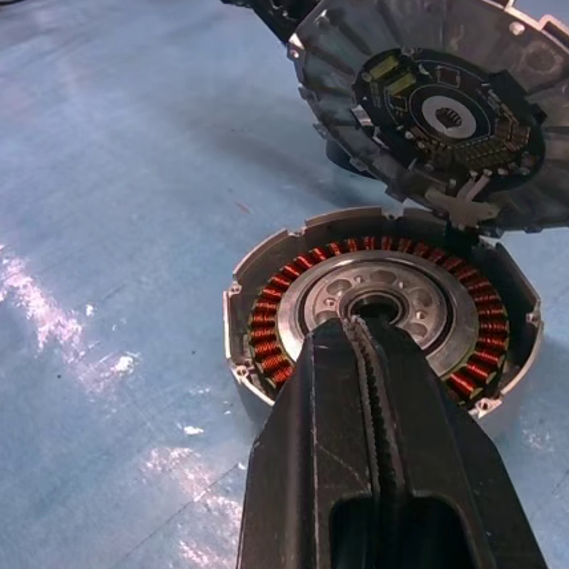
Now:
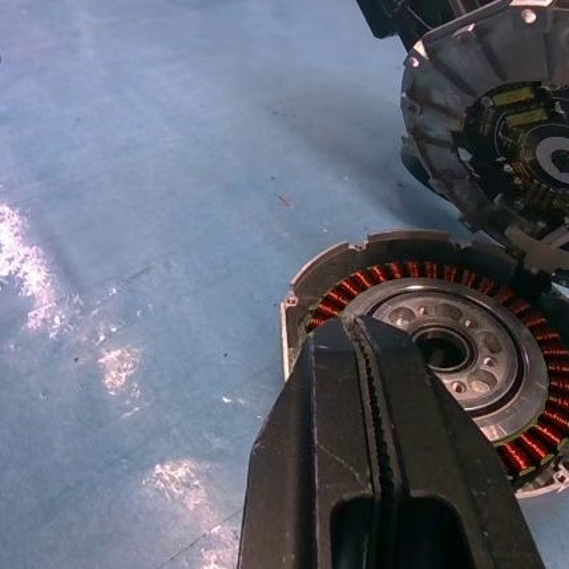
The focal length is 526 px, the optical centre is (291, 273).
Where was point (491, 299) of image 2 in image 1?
[425, 260]
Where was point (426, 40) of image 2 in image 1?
[298, 32]
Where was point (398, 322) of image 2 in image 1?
[338, 294]
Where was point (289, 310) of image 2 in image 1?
[233, 297]
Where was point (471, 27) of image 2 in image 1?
[324, 12]
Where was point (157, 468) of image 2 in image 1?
[134, 460]
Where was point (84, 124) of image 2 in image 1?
[59, 170]
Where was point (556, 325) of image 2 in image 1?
[487, 274]
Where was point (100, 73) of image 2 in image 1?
[72, 123]
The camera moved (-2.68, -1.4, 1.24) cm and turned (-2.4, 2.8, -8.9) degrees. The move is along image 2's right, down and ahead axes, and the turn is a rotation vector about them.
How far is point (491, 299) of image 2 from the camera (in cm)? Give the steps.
Same point in image 1: (425, 260)
Lens distortion: small
With the camera's turn undone = (425, 260) rotated by (2.4, -2.8, 8.9) degrees = (400, 257)
Shift in x = 400 - 491 = -91 px
Pixels from centre = 400 - 291 = 109 px
Depth = (focal length * move right - pixels from centre * move ahead) / shift = (526 * (-2.68) - 109 * 1.24) / (-91) = (-1409.68 - 135.16) / (-91) = -1544.84 / (-91) = 17.0 cm
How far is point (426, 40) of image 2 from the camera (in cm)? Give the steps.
Same point in image 1: (298, 32)
Lens distortion: small
With the camera's turn undone = (298, 32) rotated by (2.4, -2.8, 8.9) degrees = (312, 7)
Shift in x = 312 - 426 = -114 px
Pixels from centre = 312 - 291 = 21 px
Depth = (focal length * move right - pixels from centre * move ahead) / shift = (526 * (-2.68) - 21 * 1.24) / (-114) = (-1409.68 - 26.04) / (-114) = -1435.72 / (-114) = 12.6 cm
